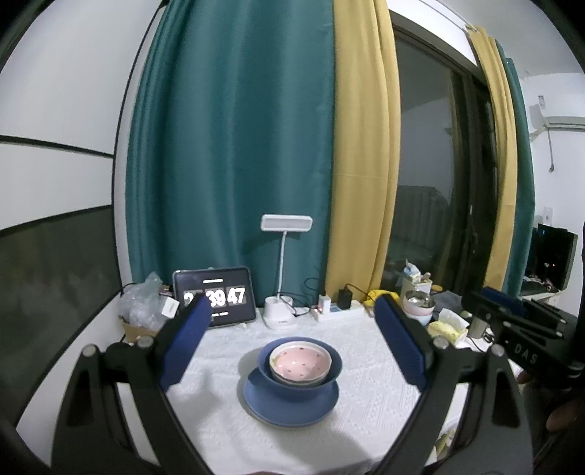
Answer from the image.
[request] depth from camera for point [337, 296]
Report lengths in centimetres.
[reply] 80.6 cm from the camera.
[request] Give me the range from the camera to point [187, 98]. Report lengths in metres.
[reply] Its depth is about 0.523 m.
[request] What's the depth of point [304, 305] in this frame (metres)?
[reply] Looks like 0.804 m.
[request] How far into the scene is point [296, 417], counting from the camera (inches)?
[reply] 12.6 in from the camera.
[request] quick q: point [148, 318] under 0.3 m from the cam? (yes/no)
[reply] no
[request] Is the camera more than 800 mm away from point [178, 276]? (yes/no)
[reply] no
